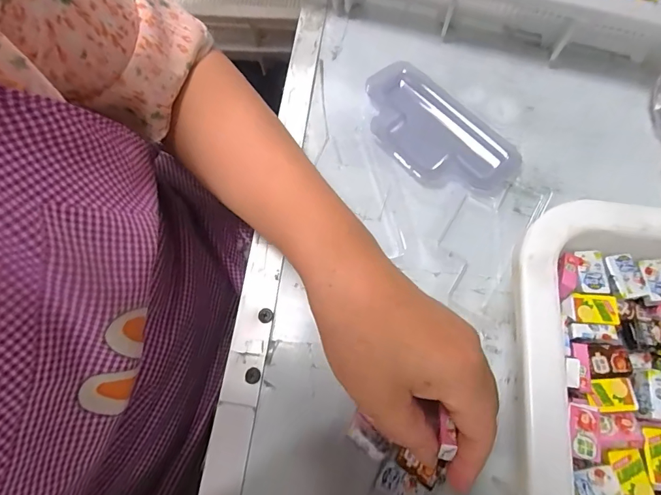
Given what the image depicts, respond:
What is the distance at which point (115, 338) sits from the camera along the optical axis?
0.20 m

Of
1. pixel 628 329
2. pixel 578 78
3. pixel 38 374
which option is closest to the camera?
pixel 38 374

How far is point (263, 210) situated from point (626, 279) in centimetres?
21.3

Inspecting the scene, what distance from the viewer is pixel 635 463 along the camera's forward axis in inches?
7.99

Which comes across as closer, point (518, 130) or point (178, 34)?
point (178, 34)

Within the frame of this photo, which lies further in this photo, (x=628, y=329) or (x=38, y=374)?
(x=628, y=329)

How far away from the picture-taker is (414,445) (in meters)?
0.21

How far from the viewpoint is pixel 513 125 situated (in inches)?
12.95

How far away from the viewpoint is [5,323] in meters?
0.17

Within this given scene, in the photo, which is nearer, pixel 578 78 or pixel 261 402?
pixel 261 402

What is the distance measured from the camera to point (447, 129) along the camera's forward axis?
32.5 centimetres

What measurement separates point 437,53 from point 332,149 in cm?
13.6

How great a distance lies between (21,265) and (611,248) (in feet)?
0.98

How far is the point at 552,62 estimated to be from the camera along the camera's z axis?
0.35m

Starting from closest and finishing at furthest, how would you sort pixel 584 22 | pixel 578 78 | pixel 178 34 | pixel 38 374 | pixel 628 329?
pixel 38 374, pixel 628 329, pixel 178 34, pixel 584 22, pixel 578 78

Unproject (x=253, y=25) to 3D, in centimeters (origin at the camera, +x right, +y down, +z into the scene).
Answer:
(-10.4, -30.5, 54.7)

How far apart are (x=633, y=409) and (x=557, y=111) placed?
0.772 ft

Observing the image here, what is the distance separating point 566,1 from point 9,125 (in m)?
0.36

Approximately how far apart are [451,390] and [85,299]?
16.9 centimetres

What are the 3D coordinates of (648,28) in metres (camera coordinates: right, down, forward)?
(0.241, -0.166, 0.289)

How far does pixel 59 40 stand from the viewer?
0.20m

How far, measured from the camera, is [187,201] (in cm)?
34.0

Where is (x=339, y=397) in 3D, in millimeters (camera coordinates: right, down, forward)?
(6, 95, 262)
